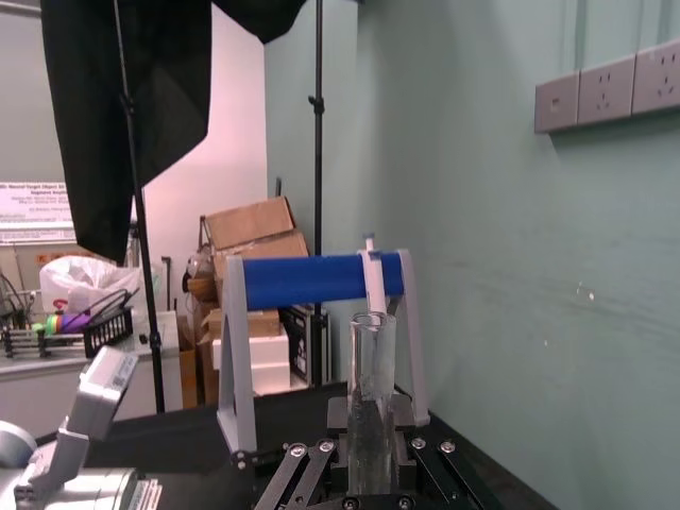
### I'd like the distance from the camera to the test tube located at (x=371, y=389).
about 15.3 centimetres

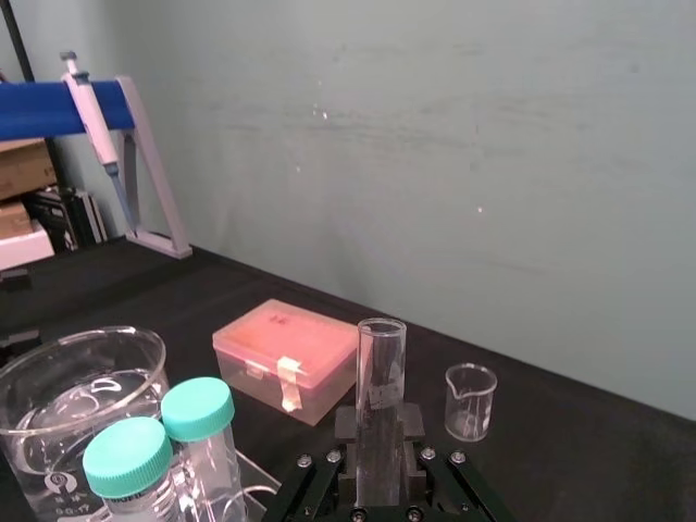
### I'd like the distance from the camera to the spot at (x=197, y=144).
about 110.2 centimetres

